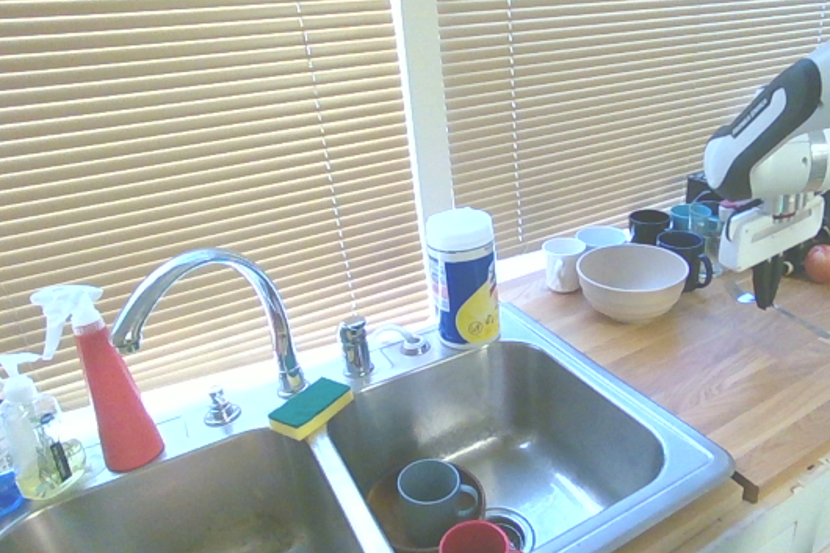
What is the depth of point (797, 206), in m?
0.868
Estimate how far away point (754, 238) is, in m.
0.886
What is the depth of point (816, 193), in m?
0.898
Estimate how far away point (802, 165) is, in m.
0.744
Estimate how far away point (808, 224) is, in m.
0.938
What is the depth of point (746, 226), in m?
0.866
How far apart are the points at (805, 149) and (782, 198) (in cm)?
12.9
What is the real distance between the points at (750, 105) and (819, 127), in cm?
8.7
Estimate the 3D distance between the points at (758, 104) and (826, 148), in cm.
13.5
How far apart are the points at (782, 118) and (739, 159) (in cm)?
9.3
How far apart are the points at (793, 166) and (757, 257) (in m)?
0.192
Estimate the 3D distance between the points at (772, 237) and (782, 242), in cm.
2.6
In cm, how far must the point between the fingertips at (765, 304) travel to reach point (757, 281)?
4.9
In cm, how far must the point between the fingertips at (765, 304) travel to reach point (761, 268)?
7.7
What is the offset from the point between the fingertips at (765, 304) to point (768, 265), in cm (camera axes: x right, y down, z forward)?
-1.6, -6.3, -4.6
